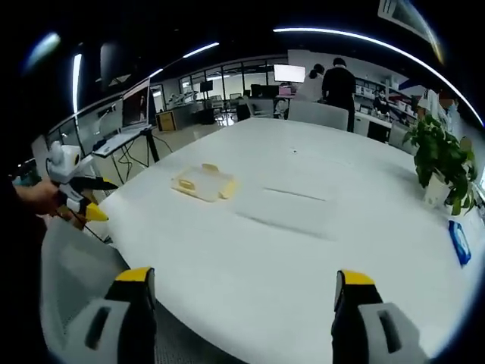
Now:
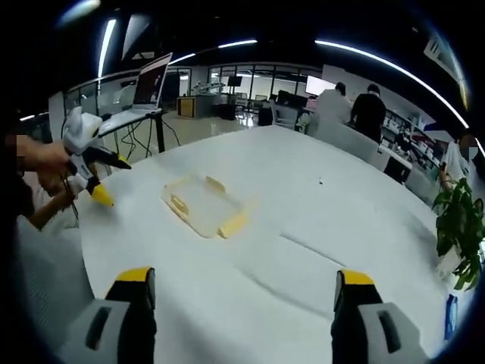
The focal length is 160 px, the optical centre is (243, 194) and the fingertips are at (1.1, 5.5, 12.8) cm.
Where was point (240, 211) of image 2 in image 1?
[232, 181]
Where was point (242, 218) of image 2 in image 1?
[235, 185]
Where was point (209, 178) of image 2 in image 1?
[205, 164]
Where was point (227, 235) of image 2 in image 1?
[226, 196]
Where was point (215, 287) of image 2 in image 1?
[224, 229]
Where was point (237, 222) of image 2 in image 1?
[232, 187]
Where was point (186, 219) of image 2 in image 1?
[193, 194]
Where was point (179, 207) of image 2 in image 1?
[188, 186]
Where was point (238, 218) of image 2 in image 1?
[232, 185]
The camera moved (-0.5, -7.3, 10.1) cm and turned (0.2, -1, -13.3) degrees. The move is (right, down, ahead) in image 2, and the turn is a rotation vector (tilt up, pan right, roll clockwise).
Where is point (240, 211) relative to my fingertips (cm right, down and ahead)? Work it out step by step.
Match in image 1: (232, 181)
Lens distortion: small
With the camera's turn undone = (232, 181) rotated by (-0.2, 1, 13.3) degrees = (238, 180)
Disparity in y = 180 - 211 = -31 px
Pixels from centre = 180 - 194 = -14 px
Depth = (focal length * move down - pixels from centre * move ahead) / disparity = (160 * (-7.3) - (-14) * 10.1) / (-31) = (-1168 - (-141.4)) / (-31) = -1026.6 / (-31) = 33.1 cm
Right of the camera = (x - centre x) * depth / focal length = (240 - 243) * 33.1 / 160 = -0.6 cm
Down from the camera = (y - centre y) * depth / focal length = (211 - 194) * 33.1 / 160 = 3.5 cm
From the fingertips = (right, down, depth) - fingertips = (-0.6, 3.5, 33.1) - (1.1, 5.5, 12.8) = (-1.7, -2.0, 20.3) cm
Would the fingertips close on that exact spot? no
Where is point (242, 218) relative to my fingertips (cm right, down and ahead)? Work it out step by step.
Match in image 1: (235, 185)
Lens distortion: small
With the camera's turn undone = (235, 185) rotated by (-0.2, 1, 13.3) degrees = (240, 184)
Disparity in y = 184 - 218 = -34 px
Pixels from centre = 184 - 194 = -10 px
Depth = (focal length * move down - pixels from centre * move ahead) / disparity = (160 * (-7.3) - (-10) * 10.1) / (-34) = (-1168 - (-101)) / (-34) = -1067 / (-34) = 31.4 cm
Right of the camera = (x - centre x) * depth / focal length = (242 - 243) * 31.4 / 160 = -0.2 cm
Down from the camera = (y - centre y) * depth / focal length = (218 - 194) * 31.4 / 160 = 4.7 cm
From the fingertips = (right, down, depth) - fingertips = (-0.2, 4.7, 31.4) - (1.1, 5.5, 12.8) = (-1.3, -0.8, 18.6) cm
Would the fingertips close on that exact spot? no
